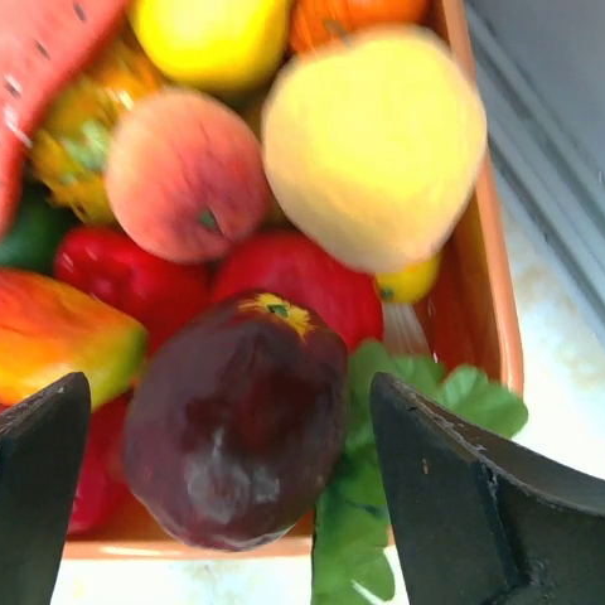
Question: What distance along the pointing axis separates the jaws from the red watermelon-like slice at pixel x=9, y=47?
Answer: 0.135m

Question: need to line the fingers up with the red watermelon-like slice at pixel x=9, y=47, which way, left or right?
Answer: left

